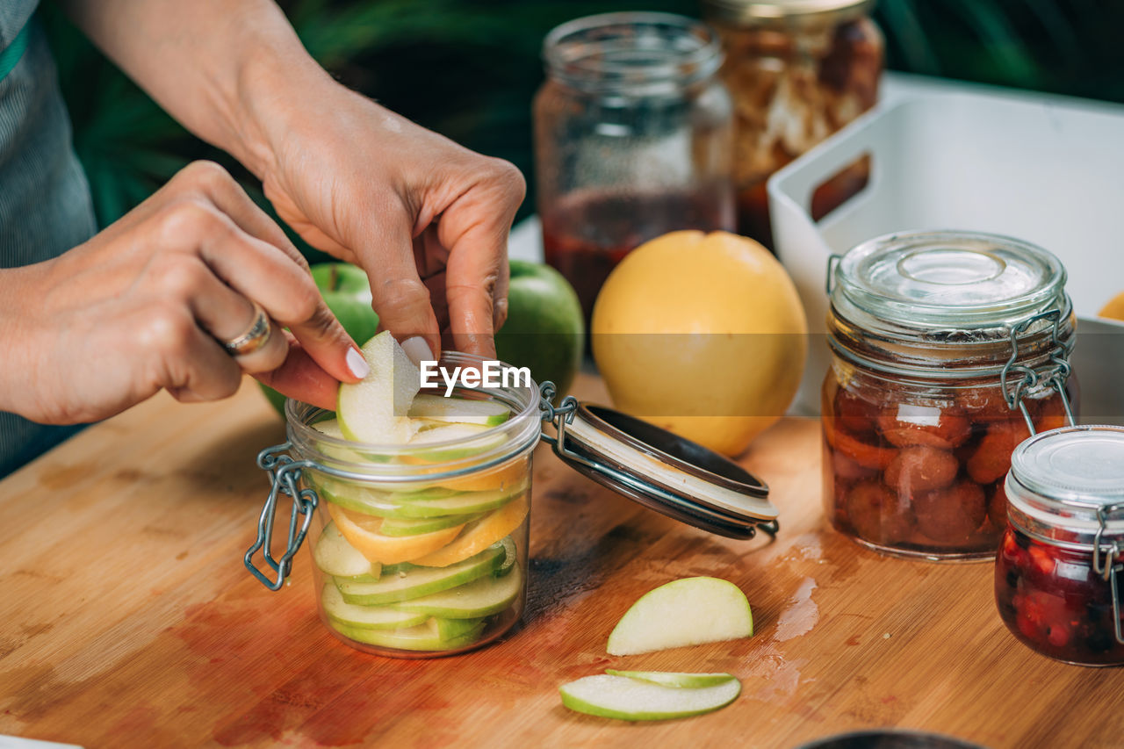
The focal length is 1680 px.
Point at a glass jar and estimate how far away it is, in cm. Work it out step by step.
Pixel: (464, 514)
Edges: (243, 559), (738, 464)
Apparent size = sqrt((738 - 243)^2 + (559 - 464)^2) = 504 px
Actual size: about 18.2 cm
Depth = focal length * actual size / apparent size = 1680 * 18.2 / 504 = 60.7 cm
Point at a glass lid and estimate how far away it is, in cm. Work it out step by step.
Pixel: (662, 471)
Edges: (554, 421), (777, 527)
Apparent size = sqrt((777 - 554)^2 + (527 - 421)^2) = 247 px
Actual size: about 9.3 cm
Depth = focal length * actual size / apparent size = 1680 * 9.3 / 247 = 63.3 cm
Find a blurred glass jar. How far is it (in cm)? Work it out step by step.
Pixel: (629, 140)
Edges: (588, 319), (658, 15)
Apparent size = sqrt((658 - 588)^2 + (319 - 15)^2) = 312 px
Actual size: about 15.5 cm
Depth = focal length * actual size / apparent size = 1680 * 15.5 / 312 = 83.5 cm
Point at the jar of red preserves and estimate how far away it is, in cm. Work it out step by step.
Pixel: (940, 385)
Edges: (897, 553), (978, 234)
Apparent size = sqrt((978 - 897)^2 + (553 - 234)^2) = 329 px
Actual size: about 12.6 cm
Depth = focal length * actual size / apparent size = 1680 * 12.6 / 329 = 64.3 cm
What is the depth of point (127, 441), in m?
0.764
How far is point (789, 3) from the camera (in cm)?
85.7
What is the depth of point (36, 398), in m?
0.580
